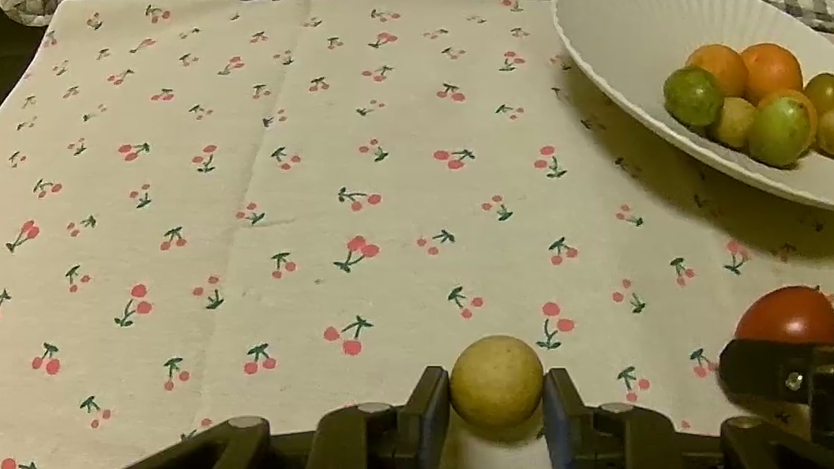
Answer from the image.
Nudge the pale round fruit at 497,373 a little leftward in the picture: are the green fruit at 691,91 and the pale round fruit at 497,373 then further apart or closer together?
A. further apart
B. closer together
A. further apart

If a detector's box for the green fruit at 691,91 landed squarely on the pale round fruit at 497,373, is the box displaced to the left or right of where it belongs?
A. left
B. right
A. left

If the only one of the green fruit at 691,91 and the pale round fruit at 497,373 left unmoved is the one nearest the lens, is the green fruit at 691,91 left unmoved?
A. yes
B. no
B. no

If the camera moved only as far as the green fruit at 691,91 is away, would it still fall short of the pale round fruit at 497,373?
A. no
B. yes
A. no

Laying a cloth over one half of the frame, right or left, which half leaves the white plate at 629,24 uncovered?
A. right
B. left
B. left

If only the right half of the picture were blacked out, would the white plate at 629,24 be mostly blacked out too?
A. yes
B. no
A. yes

